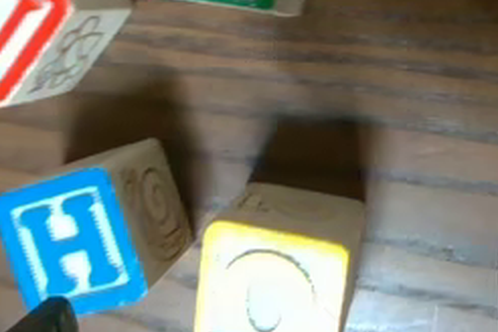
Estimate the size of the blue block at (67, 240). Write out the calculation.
Real size ≈ 3.0 cm
Endpoints: (48, 181), (91, 312)
Size in the image = sqrt((91 - 48)^2 + (312 - 181)^2) = 138 px
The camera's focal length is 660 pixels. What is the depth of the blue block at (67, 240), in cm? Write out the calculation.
Depth = focal length * real size / size in the image = 660 * 3.0 / 138 = 14.3 cm
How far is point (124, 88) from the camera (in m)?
0.166
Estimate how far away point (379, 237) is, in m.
0.156
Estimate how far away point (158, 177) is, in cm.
15.8
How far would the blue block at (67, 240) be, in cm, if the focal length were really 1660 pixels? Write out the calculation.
Depth = focal length * real size / size in the image = 1660 * 3.0 / 138 = 36.1 cm
